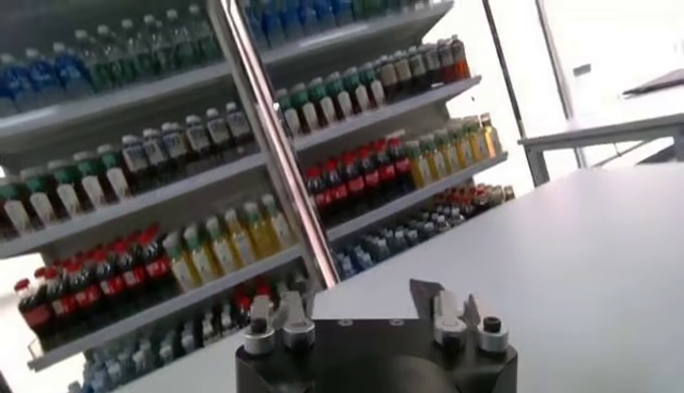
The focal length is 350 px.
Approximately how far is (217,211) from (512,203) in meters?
1.206

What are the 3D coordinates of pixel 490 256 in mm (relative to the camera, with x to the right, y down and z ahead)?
(209, 77, 497)

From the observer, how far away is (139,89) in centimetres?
114.5

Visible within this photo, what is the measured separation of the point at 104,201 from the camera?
3.717ft

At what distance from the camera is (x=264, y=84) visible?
112.6cm

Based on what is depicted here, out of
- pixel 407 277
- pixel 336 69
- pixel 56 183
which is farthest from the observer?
pixel 336 69

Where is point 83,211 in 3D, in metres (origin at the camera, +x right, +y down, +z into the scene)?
(-0.828, 0.031, 1.120)

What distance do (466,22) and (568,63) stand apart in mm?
847

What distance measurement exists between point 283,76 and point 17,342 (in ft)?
5.296

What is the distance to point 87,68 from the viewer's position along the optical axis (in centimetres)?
113.5

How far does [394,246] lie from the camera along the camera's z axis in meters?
1.398

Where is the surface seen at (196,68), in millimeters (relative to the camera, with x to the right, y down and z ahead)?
(-510, -465, 1224)

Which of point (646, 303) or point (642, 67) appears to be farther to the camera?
point (642, 67)

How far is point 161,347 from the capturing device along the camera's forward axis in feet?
3.941

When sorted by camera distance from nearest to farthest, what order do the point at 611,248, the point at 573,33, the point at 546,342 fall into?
the point at 546,342
the point at 611,248
the point at 573,33

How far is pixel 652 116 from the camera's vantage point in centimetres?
94.8

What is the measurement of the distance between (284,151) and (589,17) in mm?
2555

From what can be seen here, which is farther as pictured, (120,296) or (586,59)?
(586,59)

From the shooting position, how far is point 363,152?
4.528 ft

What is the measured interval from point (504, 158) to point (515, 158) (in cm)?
81.0

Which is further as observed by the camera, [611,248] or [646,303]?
[611,248]

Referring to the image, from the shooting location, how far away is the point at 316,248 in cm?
119.7

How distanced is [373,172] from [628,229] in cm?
97.5
